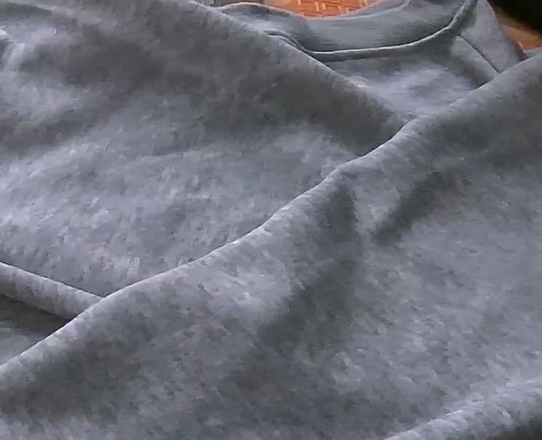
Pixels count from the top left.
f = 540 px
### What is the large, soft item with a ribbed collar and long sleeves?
A grey sweatshirt

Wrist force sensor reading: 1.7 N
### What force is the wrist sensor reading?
1.7 N

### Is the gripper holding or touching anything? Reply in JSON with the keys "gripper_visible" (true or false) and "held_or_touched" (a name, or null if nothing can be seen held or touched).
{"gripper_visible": false, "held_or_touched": null}

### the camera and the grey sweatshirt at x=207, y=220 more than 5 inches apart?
yes

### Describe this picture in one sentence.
A close-up of a heathered grey sweatshirt lying with one sleeve across its front, with a bit of an orange patterned surface showing at the top.

